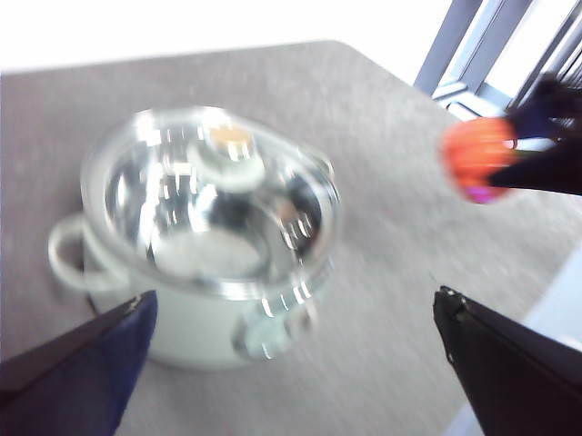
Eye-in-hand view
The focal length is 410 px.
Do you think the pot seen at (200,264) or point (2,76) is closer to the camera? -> pot seen at (200,264)
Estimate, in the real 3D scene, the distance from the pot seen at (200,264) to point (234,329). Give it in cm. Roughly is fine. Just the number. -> 16
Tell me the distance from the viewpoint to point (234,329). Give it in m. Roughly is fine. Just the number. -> 0.35
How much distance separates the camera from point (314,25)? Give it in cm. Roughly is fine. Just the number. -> 111
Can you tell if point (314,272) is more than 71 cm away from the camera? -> no
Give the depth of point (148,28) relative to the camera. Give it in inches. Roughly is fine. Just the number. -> 32
